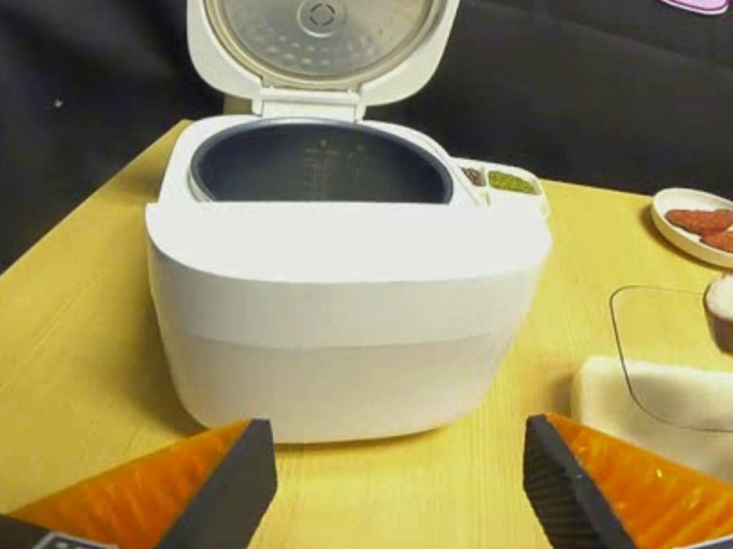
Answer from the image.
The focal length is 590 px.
Is the camera closer to the spot at (593, 158) than to the white rice cooker @ (345, 298)?
Answer: no
Is the camera closer to the spot at (367, 282) than to the spot at (631, 237)?
Answer: yes
Is the camera closer to the spot at (281, 131) than to the spot at (588, 533)?
Answer: no
Is the camera closer to the spot at (654, 115) than to the spot at (545, 399)?
Answer: no
Using depth, how far is the spot at (367, 282) from the spot at (631, 237)?
Answer: approx. 54.9 centimetres
Please estimate how far the white rice cooker @ (345, 298) lies from the spot at (281, 131).
Answer: approx. 27.2 centimetres
